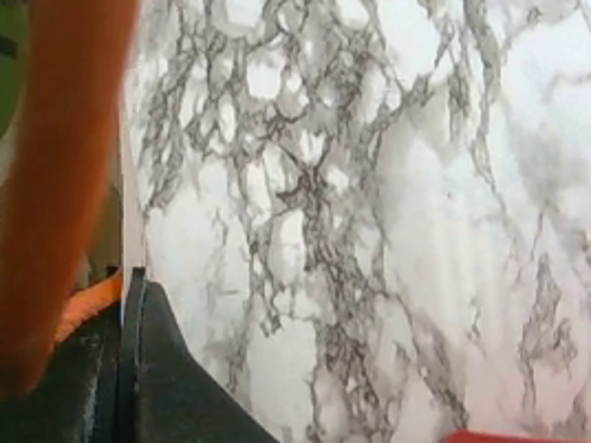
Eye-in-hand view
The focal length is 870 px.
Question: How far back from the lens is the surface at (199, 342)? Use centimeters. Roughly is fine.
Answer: 45

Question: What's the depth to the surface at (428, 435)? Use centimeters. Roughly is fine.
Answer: 51

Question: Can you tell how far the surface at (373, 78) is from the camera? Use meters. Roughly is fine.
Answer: 0.50

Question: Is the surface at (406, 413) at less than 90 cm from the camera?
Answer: Yes

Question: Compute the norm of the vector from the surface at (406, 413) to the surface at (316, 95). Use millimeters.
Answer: 184

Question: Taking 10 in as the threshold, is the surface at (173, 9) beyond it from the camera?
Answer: Yes

